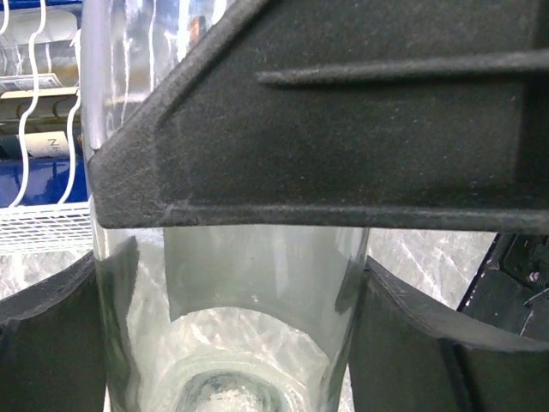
> From where this photo was taken, how far away is the spot at <170, 346> (centimeters)?
9.5
> Need depth of the spot at <150, 186> from the camera. Give it in centimeters.
6.0
> Tell me how far it is between the spot at <170, 346> and the spot at <150, 186>. Give it in centimeters.
5.4
> In terms of depth, which comes first from the camera: the spot at <277, 51> or the spot at <407, 389>?
spot at <277, 51>
> what is distance between the spot at <407, 389> and the spot at <19, 210>
Give it in centimeters.
29.3
> Please identify which of the spot at <11, 391> and the spot at <19, 210> is nearest the camera.
spot at <11, 391>
> camera to the spot at <261, 389> distance pls
Give it in centimeters.
10.0
> Based on this photo, what's the distance between the spot at <277, 51> and the spot at <11, 391> (centimeters)?
7.6
